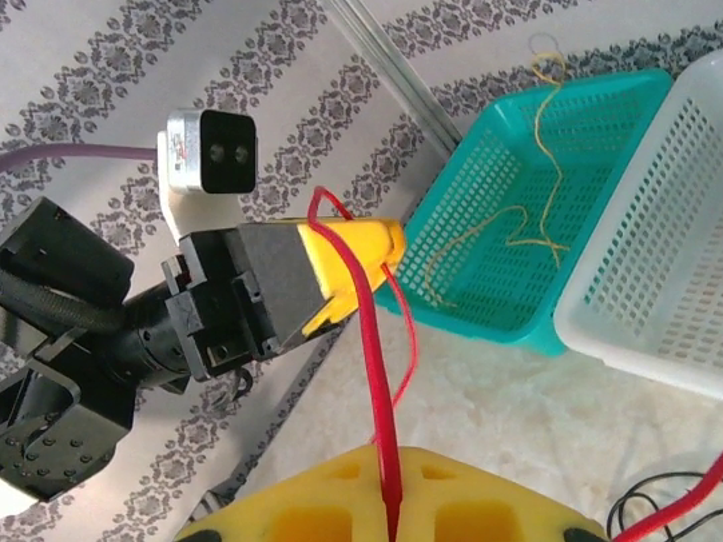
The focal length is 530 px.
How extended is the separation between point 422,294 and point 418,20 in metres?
0.418

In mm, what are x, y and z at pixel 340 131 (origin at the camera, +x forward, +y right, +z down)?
(869, -34, -229)

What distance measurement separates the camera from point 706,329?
0.452m

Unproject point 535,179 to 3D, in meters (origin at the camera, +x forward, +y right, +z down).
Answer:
(0.732, 0.245, -0.129)

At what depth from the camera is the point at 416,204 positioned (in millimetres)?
975

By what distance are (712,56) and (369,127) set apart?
0.519 meters

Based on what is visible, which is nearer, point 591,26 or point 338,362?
point 591,26

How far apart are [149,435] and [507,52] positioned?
2.461ft

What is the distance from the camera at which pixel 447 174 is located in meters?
0.702

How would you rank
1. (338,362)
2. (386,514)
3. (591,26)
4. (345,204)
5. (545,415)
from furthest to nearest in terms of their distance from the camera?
(345,204) > (338,362) > (591,26) > (545,415) > (386,514)

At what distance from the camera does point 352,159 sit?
889 millimetres

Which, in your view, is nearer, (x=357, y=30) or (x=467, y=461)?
(x=467, y=461)

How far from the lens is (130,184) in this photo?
0.708 m

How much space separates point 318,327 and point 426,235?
46.1cm

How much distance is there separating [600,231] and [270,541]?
0.471 meters

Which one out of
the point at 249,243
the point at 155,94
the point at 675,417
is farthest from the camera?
the point at 155,94

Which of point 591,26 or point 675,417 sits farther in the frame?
point 591,26

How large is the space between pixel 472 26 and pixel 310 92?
26.3 cm

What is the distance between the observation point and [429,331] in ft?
2.303

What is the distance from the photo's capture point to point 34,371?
296 mm

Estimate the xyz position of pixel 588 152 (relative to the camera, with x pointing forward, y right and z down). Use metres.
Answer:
(0.679, 0.299, -0.156)

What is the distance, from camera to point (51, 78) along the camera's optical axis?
2.108 feet

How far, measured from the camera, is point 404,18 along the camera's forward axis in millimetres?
797
